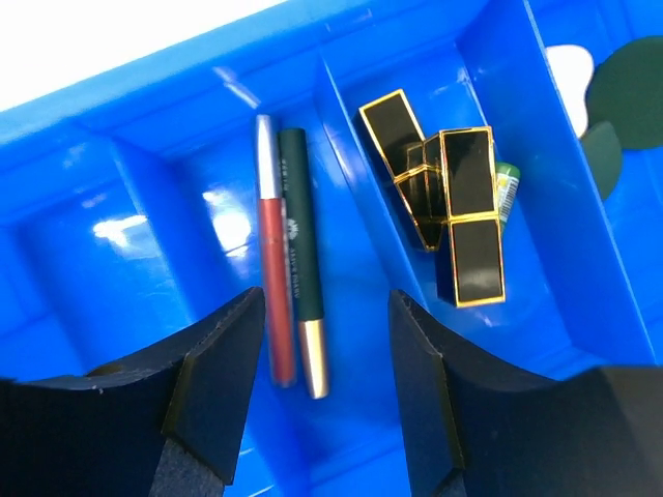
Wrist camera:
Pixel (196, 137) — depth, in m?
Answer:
0.180
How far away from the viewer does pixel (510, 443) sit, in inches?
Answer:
2.0
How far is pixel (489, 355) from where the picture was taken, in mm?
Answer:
86
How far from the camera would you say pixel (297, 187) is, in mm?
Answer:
193
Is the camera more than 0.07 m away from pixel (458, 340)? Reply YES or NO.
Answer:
YES.
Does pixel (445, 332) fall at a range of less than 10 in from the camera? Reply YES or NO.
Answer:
YES.
